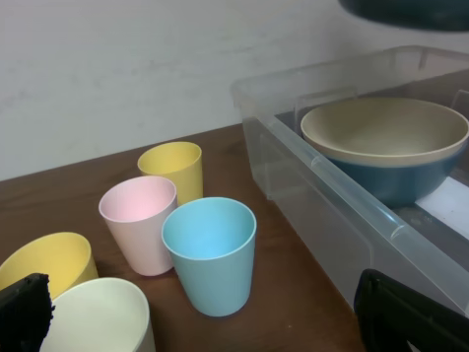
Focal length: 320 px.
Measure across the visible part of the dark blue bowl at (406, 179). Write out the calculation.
Physical size ~ 15.2 cm
Edges: (348, 99), (445, 177)
Apparent size = sqrt((445 - 348)**2 + (177 - 99)**2) = 124 px
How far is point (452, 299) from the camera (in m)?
0.123
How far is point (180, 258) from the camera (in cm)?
23.6
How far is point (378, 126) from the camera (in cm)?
39.9
